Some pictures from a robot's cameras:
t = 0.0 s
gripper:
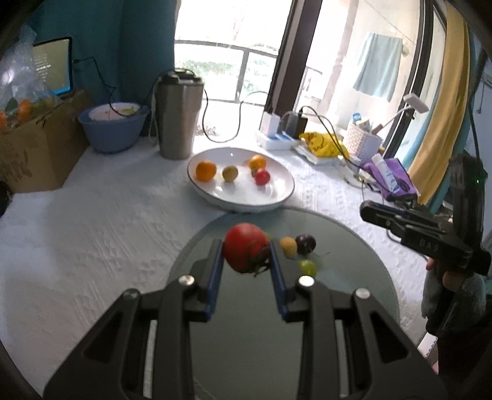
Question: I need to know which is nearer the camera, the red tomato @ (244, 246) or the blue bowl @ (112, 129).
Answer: The red tomato

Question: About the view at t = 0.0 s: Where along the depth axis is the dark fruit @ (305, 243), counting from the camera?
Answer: Approx. 22.1 centimetres

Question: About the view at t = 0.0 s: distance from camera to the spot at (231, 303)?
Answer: Approx. 16.8 centimetres

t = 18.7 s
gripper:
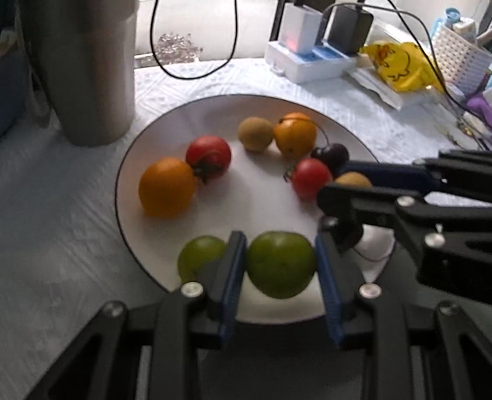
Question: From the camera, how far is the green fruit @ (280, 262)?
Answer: Approx. 10.8 centimetres

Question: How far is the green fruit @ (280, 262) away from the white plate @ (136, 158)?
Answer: Approx. 10.9 centimetres

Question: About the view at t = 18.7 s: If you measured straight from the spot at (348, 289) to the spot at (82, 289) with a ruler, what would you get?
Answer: Approx. 14.1 centimetres

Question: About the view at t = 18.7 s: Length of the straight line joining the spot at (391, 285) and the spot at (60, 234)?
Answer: Approx. 22.1 centimetres

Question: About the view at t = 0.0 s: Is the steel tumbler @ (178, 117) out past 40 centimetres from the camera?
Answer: No

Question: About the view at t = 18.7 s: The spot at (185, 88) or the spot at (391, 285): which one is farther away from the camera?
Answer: The spot at (185, 88)

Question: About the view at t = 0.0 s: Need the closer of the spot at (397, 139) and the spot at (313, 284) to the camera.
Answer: The spot at (313, 284)

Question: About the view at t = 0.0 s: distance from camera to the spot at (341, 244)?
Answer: Approx. 25.8 centimetres

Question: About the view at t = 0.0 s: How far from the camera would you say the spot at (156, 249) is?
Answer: Approx. 19.7 centimetres

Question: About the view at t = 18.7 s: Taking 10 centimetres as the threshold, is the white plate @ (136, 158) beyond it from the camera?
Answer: Yes

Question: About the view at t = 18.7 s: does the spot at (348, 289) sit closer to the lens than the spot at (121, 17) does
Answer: Yes

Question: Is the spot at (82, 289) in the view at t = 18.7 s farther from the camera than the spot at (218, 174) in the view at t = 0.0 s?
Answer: No

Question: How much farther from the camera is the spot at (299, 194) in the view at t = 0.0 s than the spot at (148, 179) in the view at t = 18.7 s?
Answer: 20.4 centimetres

